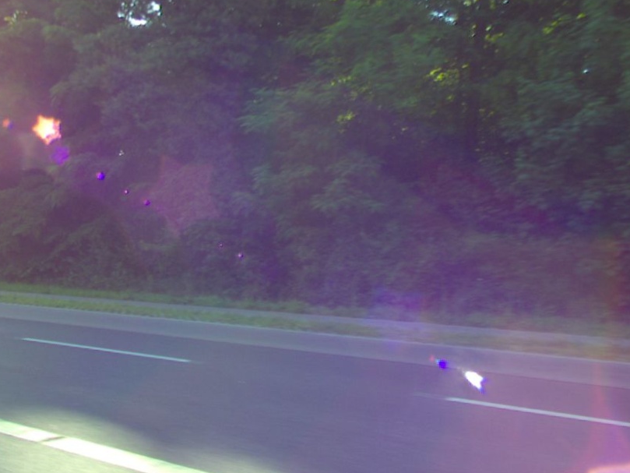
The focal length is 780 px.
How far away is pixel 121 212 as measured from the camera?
23725mm

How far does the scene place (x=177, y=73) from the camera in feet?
61.3

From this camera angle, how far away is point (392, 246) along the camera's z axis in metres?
16.4

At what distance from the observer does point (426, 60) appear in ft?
53.1

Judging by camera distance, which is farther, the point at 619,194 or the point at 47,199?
the point at 47,199

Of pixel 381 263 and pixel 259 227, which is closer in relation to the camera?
pixel 381 263

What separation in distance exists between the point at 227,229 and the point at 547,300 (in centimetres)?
820

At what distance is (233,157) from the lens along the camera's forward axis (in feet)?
65.7

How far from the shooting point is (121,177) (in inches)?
854

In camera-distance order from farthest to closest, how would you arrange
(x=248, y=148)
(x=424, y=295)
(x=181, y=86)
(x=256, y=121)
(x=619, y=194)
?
1. (x=248, y=148)
2. (x=181, y=86)
3. (x=256, y=121)
4. (x=424, y=295)
5. (x=619, y=194)

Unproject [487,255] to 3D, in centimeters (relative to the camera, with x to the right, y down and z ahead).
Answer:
(322, 34, 1562)

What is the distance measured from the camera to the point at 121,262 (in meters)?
22.3

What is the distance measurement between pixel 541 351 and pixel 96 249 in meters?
15.7

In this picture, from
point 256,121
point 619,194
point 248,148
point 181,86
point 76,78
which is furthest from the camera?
point 76,78

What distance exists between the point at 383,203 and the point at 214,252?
492cm

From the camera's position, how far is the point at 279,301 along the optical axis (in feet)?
62.6

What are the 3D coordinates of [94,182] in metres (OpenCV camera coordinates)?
(-6.98, -1.65, 23.84)

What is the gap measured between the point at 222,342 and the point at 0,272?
1691 centimetres

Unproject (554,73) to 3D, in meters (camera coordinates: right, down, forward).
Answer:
(4.41, -2.97, 15.43)

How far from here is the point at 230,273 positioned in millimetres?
20527

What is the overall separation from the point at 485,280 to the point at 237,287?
21.9ft

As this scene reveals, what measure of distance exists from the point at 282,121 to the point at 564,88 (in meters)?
5.90

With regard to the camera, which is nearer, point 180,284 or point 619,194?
point 619,194
